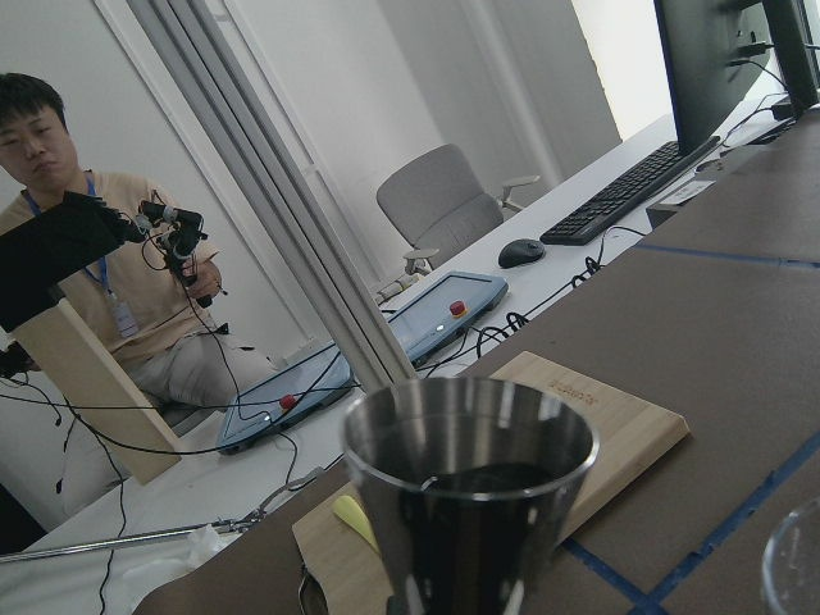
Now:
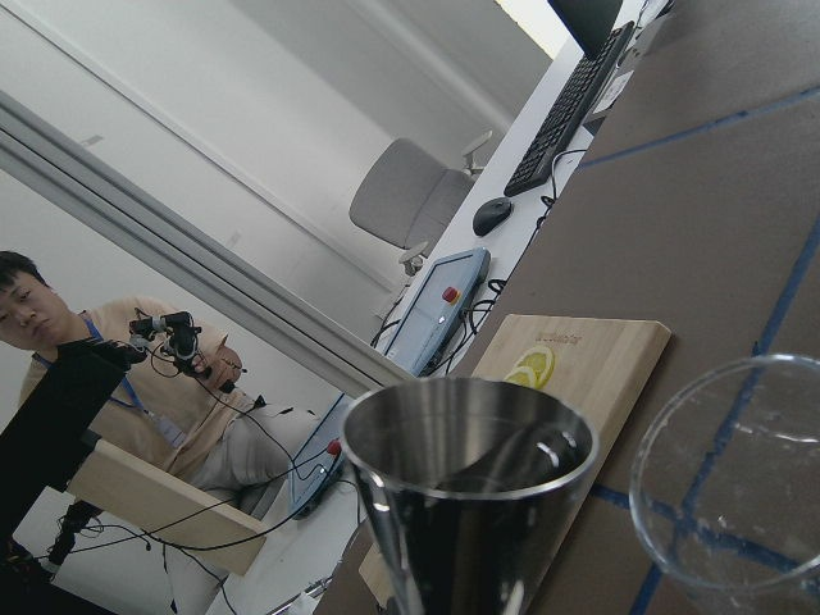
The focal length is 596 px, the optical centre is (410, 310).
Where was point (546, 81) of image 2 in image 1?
[612, 155]
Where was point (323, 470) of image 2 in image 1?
[268, 419]
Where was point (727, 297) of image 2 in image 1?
[754, 421]
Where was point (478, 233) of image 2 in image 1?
[501, 264]
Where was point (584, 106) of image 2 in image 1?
[648, 193]
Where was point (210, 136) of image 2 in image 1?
[278, 61]
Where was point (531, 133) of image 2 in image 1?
[584, 195]
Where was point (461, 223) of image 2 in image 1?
[486, 248]
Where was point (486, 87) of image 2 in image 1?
[548, 134]
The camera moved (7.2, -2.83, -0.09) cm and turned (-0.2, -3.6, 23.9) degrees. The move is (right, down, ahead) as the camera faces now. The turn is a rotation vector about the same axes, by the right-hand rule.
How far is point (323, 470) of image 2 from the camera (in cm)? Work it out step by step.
Same point in image 1: (268, 419)
Lens distortion: small
Without the rotation = (268, 419) rotated by (0.2, 3.6, -23.9) degrees = (361, 456)
Disparity in x = 361 - 323 = 38 px
Pixels from centre = 361 - 410 = -49 px
Depth = (focal length * move right - pixels from centre * move ahead) / disparity = (596 * 7.2 - (-49) * (-0.09)) / 38 = (4291.2 - 4.41) / 38 = 4286.79 / 38 = 112.8 cm
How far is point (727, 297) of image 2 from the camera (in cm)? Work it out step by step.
Same point in image 1: (754, 421)
Lens distortion: small
Without the rotation = (754, 421) rotated by (0.2, 3.6, -23.9) degrees = (821, 261)
Disparity in x = 821 - 727 = 94 px
Pixels from centre = 821 - 410 = 411 px
Depth = (focal length * move right - pixels from centre * move ahead) / disparity = (596 * 7.2 - 411 * (-0.09)) / 94 = (4291.2 - (-36.99)) / 94 = 4328.19 / 94 = 46.0 cm
